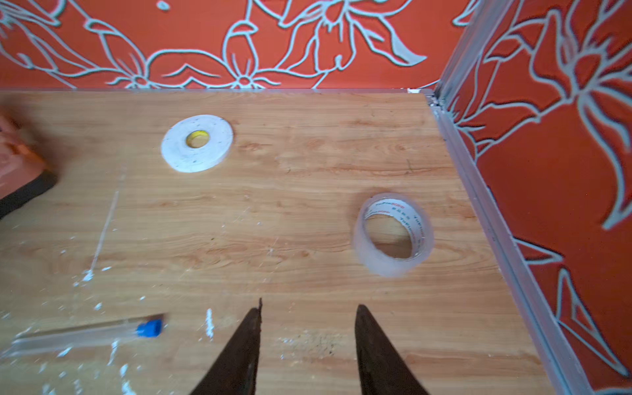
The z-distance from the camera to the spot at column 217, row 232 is 32.0cm.
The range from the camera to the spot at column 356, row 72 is 51.8cm.
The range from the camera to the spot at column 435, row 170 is 38.7cm.
